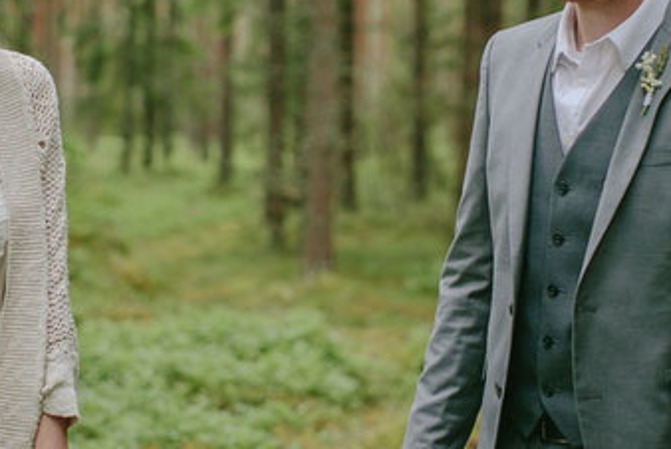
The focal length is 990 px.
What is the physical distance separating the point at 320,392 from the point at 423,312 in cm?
393

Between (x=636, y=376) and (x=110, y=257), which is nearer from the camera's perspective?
(x=636, y=376)

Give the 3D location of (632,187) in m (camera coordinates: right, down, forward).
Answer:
(0.71, -0.09, 2.41)

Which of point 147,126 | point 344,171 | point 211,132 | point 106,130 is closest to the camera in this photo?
point 344,171

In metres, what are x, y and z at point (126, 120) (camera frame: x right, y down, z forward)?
(-4.96, -2.47, 23.26)

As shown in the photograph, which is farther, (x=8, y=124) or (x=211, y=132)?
(x=211, y=132)

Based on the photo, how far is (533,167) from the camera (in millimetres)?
2616

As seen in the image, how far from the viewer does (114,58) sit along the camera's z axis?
2112 centimetres

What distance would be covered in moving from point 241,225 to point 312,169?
4.90 m

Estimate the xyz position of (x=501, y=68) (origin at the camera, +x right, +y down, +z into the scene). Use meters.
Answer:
(0.48, -0.45, 2.85)

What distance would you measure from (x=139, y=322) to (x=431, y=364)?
24.7 ft

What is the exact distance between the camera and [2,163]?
2.65 metres

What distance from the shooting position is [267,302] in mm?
12454

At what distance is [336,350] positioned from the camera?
9156mm

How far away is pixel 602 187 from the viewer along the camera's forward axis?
8.09 ft

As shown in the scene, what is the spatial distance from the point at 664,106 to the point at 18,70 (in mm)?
1728

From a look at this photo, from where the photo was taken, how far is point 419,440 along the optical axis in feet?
9.09

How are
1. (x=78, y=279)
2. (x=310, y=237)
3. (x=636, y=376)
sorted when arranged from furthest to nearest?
(x=310, y=237) > (x=78, y=279) > (x=636, y=376)

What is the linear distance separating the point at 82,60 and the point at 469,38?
10169 millimetres

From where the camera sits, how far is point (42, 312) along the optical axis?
8.69ft

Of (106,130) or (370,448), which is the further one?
(106,130)

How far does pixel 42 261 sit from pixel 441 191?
63.3ft

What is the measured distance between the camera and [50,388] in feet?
8.64
